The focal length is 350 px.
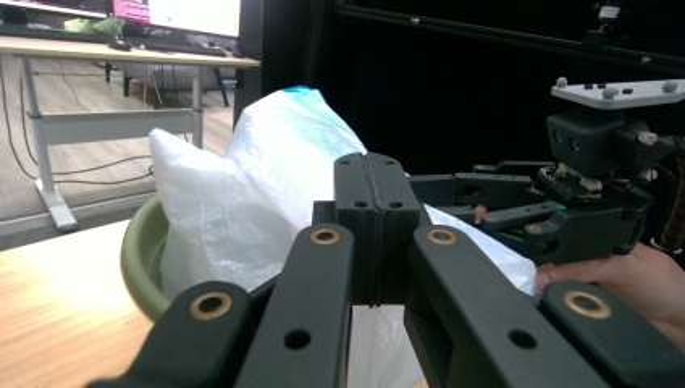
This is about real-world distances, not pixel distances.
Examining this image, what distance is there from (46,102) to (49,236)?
1.96 metres

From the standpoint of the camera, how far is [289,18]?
5.305ft

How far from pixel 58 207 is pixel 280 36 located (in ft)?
4.08

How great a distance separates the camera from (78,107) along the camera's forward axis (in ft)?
9.16

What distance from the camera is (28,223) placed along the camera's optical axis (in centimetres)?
143.3

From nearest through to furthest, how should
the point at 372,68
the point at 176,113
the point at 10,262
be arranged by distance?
the point at 10,262 < the point at 372,68 < the point at 176,113

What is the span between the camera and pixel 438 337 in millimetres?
76

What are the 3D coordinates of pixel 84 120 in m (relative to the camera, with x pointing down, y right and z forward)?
(-0.342, -1.197, 1.615)

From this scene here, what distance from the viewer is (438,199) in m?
0.25

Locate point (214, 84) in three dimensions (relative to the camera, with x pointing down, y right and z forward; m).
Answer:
(-1.098, -1.292, 3.518)

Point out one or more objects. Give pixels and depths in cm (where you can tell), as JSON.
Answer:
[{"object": "bag", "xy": [241, 194]}, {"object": "bin", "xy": [141, 249], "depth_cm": 20.2}]

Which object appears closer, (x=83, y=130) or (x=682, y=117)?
(x=682, y=117)

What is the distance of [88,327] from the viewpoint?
0.37m

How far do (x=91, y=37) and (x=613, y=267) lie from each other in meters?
1.81

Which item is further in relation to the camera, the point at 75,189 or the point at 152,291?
the point at 75,189

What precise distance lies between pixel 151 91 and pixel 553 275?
369.4 centimetres

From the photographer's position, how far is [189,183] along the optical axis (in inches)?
6.85

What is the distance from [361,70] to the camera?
1.62 meters
